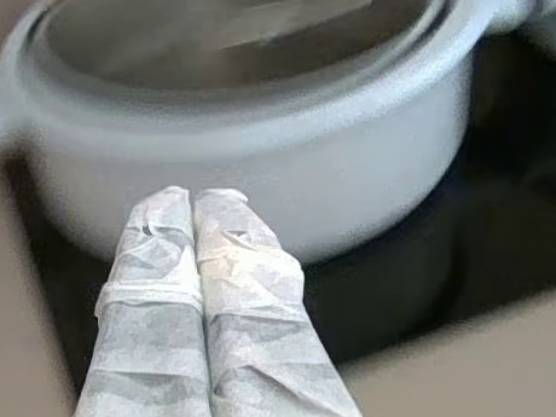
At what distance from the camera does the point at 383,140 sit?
48.6 centimetres

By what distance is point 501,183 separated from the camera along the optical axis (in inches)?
22.58

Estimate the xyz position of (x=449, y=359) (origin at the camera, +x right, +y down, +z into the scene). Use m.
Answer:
(0.093, 0.085, 0.460)

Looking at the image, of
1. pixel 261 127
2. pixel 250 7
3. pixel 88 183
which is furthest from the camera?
pixel 250 7

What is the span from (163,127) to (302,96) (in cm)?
8.0

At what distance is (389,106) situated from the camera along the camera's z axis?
1.518 feet

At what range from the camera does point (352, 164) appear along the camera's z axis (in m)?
0.483

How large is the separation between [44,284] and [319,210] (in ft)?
0.630

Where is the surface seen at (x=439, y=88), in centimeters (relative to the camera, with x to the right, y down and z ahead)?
(9.3, -7.1, 50.1)

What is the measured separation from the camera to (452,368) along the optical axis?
45.4cm

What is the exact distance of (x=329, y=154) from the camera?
47.0cm

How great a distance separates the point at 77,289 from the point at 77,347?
0.178 feet

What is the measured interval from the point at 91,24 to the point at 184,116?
0.234m

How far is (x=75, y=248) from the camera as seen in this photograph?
1.802 ft

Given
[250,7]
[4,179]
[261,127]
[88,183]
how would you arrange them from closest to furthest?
[261,127] < [88,183] < [4,179] < [250,7]

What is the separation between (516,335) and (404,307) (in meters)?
0.062

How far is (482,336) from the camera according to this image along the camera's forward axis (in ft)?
1.548

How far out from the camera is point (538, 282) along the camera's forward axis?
50.1cm

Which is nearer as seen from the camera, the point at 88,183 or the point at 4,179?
the point at 88,183

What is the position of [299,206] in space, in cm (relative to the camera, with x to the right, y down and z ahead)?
(1.1, -0.1, 48.9)

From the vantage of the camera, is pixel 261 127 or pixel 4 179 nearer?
pixel 261 127

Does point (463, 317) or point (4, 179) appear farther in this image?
point (4, 179)

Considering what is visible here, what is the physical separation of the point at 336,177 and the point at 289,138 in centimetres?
5.0
